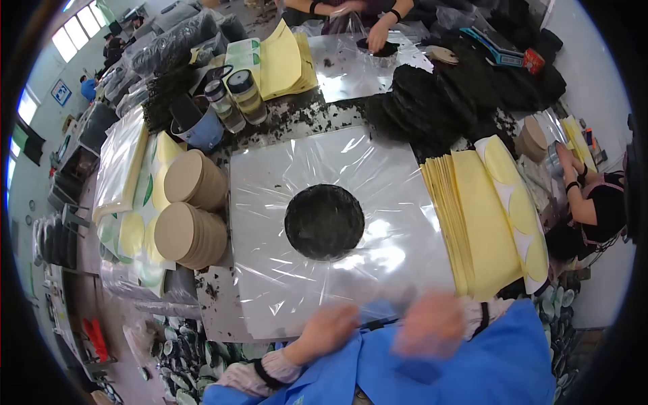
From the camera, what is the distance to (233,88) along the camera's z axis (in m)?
0.475

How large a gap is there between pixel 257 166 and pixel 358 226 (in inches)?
12.83

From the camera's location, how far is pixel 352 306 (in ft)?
1.076

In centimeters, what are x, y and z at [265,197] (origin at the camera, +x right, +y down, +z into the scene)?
(-15.9, 1.3, 52.7)

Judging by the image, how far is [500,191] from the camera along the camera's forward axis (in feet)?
1.500

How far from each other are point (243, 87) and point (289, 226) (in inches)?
15.51

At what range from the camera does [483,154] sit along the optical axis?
48.1 cm

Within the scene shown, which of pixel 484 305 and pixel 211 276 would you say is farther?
pixel 211 276

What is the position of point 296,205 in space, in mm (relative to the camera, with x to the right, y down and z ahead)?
(-66, 30, 464)

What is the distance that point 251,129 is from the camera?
62.1 centimetres

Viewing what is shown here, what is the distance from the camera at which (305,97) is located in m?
0.661

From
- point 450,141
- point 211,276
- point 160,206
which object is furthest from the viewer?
point 450,141

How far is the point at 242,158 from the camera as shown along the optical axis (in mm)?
583

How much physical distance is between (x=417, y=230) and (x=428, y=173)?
15.7 cm

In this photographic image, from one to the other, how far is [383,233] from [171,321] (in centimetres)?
167.8

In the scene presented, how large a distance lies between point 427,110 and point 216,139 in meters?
0.647

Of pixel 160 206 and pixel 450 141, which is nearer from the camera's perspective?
pixel 160 206

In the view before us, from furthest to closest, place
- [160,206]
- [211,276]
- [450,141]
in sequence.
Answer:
[450,141] → [211,276] → [160,206]

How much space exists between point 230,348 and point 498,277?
122.0 cm

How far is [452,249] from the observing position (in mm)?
435

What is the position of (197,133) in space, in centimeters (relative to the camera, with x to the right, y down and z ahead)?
(-37.6, -17.1, 50.6)

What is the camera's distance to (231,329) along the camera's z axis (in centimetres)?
41.2
